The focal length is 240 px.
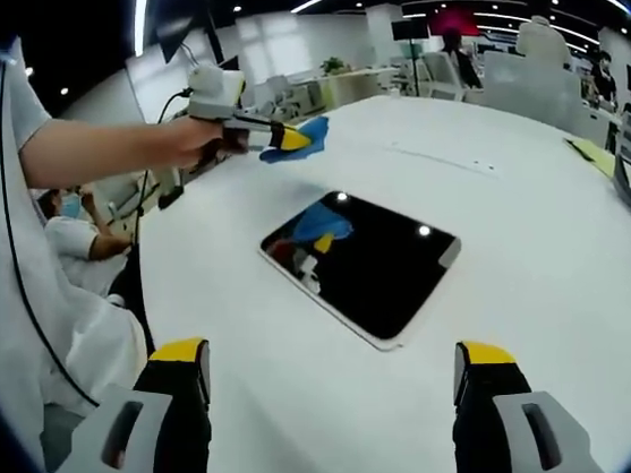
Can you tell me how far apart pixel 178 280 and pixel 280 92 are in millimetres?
4304

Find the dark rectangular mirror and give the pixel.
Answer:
[369, 260]

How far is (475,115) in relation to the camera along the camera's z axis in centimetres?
58.7

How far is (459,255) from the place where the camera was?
234 millimetres

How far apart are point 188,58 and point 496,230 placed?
15.878ft

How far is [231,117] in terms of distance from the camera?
0.896 ft

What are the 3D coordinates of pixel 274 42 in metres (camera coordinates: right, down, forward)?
(-0.841, -3.871, 3.542)

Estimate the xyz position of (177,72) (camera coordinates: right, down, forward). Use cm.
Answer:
(-244.9, -286.8, 292.6)

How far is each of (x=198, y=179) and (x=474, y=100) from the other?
2084 mm

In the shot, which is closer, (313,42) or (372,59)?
(313,42)

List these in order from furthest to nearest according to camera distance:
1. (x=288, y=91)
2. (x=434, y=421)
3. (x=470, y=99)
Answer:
(x=288, y=91) > (x=470, y=99) > (x=434, y=421)

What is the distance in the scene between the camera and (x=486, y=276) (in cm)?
20.2

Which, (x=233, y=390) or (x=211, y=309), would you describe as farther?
(x=211, y=309)

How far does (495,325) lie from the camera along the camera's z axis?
0.530ft

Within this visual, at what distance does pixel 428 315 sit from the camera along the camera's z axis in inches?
7.70

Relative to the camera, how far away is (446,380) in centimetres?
14.5

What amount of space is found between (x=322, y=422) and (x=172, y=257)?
1.224 feet

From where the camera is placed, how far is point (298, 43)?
376.2 centimetres
